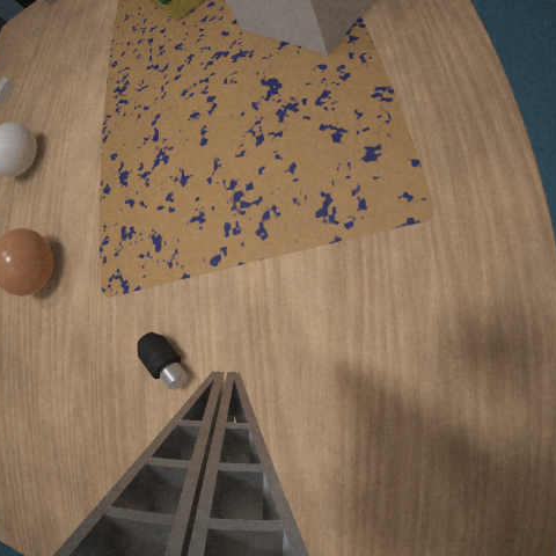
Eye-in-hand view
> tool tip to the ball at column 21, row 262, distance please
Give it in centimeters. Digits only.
23.5
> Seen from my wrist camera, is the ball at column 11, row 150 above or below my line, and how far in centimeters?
9.8 up
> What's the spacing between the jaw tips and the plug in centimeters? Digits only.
13.2
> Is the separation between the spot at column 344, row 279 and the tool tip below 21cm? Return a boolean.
true
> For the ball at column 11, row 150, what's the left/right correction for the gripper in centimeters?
23.1 to the left
